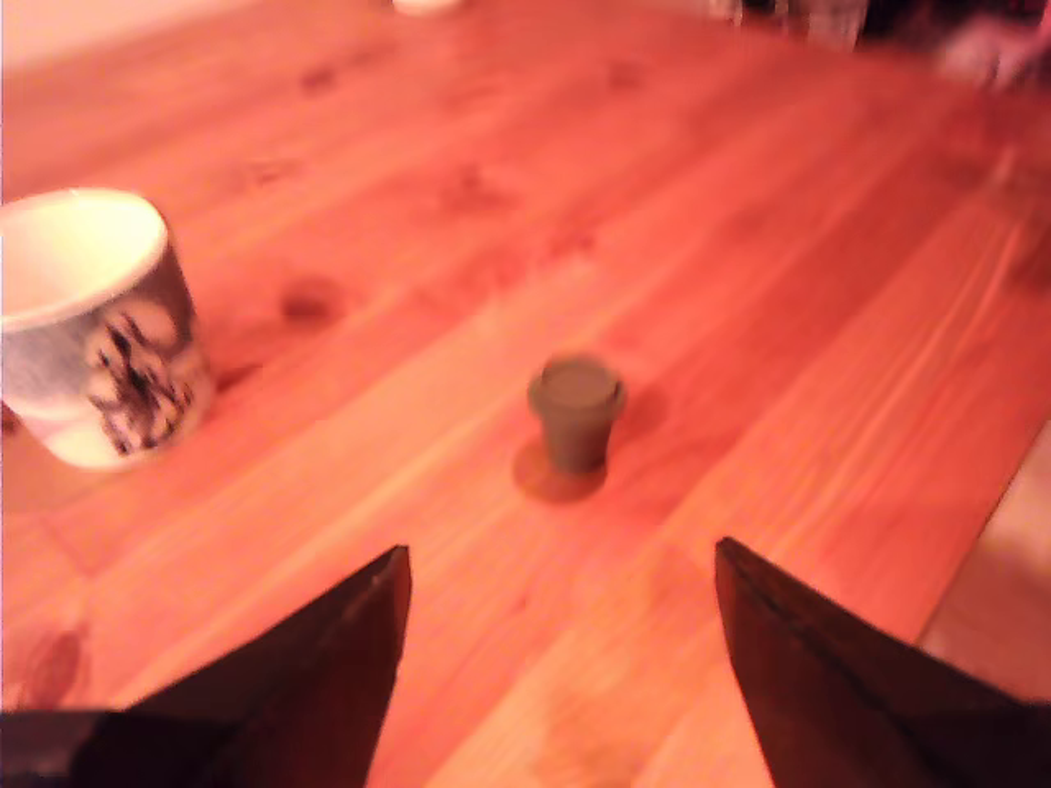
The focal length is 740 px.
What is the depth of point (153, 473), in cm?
29.4
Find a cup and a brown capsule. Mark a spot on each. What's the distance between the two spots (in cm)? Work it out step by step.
Cup: at (91, 329), depth ≈ 25.0 cm
Brown capsule: at (575, 411), depth ≈ 25.6 cm
Offset across the image ≈ 16.5 cm
Depth offset = 25.6 - 25.0 = 0.6 cm
Total distance = √(offset across the image² + depth offset²) = √(16.5² + 0.6²) = 16.5 cm
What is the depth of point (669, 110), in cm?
50.7
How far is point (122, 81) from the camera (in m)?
0.568
